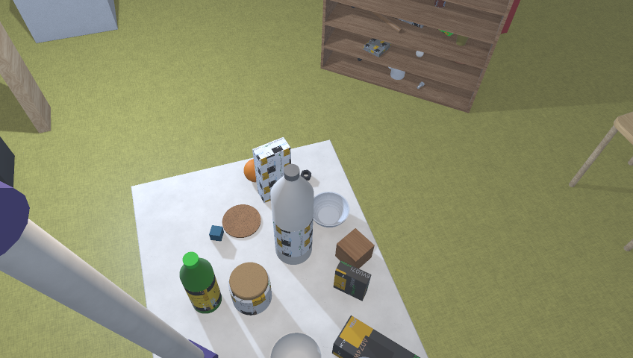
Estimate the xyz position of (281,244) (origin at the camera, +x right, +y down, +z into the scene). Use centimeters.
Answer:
(-7.7, 14.5, 107.3)

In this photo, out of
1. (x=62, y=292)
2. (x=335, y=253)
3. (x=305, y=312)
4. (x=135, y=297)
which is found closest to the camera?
(x=62, y=292)

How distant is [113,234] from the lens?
85.63 inches

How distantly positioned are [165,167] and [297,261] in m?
1.479

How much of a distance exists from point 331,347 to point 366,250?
0.223 metres

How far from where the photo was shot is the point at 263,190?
47.07 inches

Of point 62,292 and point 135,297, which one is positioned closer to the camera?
point 62,292

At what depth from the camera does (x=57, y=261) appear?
16.34 inches

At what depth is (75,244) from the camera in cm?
214.2

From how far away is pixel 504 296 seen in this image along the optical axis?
2.047 metres

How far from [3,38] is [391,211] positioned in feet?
6.308

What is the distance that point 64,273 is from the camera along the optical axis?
1.408 feet

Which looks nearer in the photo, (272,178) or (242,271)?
(242,271)

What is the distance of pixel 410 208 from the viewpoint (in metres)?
2.297

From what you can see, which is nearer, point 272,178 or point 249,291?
point 249,291

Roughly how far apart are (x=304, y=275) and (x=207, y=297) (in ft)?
0.757

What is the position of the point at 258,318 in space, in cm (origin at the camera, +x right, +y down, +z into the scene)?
(-12.7, 30.6, 106.2)

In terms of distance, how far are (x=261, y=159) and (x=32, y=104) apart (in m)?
1.814

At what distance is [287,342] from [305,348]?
41 millimetres

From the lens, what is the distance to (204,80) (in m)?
2.776

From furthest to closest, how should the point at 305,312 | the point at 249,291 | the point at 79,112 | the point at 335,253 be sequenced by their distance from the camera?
1. the point at 79,112
2. the point at 335,253
3. the point at 305,312
4. the point at 249,291

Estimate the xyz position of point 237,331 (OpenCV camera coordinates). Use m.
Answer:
(-0.171, 0.329, 1.044)

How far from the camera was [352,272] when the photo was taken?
1032 millimetres
